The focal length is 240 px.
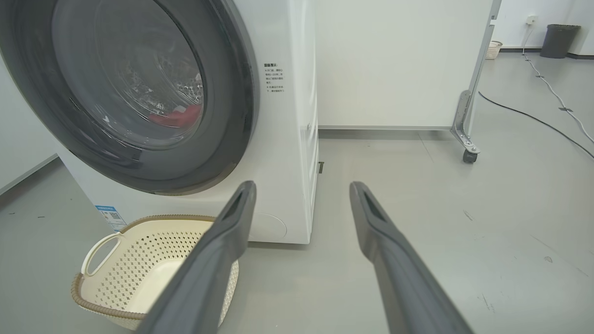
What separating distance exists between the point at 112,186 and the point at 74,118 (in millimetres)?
170

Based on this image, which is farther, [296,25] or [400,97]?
[400,97]

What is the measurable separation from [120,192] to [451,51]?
3.506ft

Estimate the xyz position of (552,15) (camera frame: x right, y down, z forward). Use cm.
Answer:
(224.0, -133.1, 207.0)

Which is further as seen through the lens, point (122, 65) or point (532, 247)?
point (532, 247)

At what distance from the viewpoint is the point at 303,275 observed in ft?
1.802

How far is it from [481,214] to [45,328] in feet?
3.680

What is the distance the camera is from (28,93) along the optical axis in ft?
1.299

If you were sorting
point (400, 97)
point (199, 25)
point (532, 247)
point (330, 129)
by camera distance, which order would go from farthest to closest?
point (330, 129), point (400, 97), point (532, 247), point (199, 25)

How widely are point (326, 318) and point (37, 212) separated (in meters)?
1.066

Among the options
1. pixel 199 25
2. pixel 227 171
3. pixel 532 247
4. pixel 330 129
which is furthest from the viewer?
pixel 330 129

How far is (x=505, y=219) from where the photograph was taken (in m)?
0.652

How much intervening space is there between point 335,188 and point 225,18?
60.6 centimetres

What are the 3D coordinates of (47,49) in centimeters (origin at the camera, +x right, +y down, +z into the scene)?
(-42.9, -20.3, 39.8)

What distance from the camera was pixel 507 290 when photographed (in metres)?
0.485

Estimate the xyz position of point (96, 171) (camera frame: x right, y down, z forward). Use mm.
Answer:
(-420, 8, 488)

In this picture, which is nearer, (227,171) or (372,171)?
(227,171)

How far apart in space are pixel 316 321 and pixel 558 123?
4.674 feet

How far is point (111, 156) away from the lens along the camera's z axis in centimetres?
46.8

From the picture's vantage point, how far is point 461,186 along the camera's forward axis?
78.7 centimetres

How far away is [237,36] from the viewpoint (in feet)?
1.078

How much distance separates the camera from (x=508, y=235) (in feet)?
1.992

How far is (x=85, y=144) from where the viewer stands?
458mm
